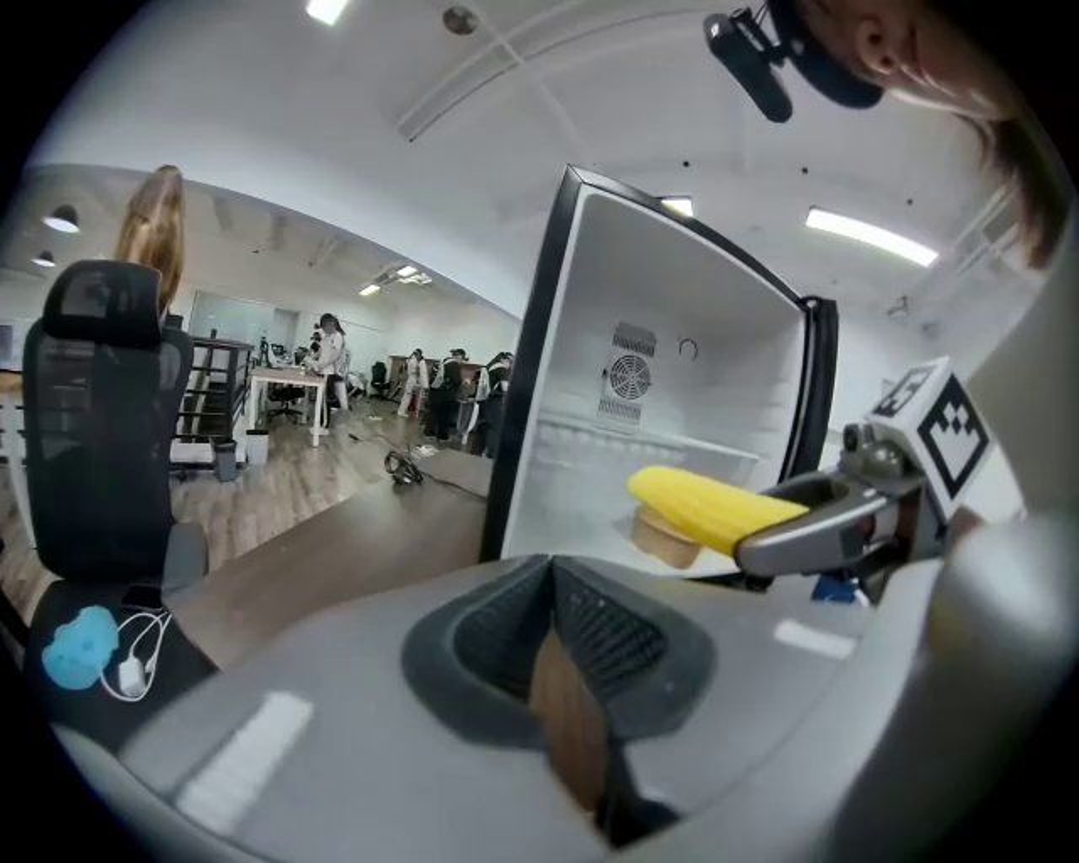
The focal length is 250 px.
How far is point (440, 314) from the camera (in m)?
4.010
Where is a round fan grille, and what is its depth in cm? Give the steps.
Position in the image: (631, 378)
Opposite edges: (629, 354), (629, 398)
Apparent size = 398 - 354 = 44 px
Physical size: about 8.2 cm
Depth = focal length * physical size / apparent size = 250 * 8.2 / 44 = 46.6 cm
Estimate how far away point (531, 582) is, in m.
0.092
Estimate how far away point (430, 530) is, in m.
0.366
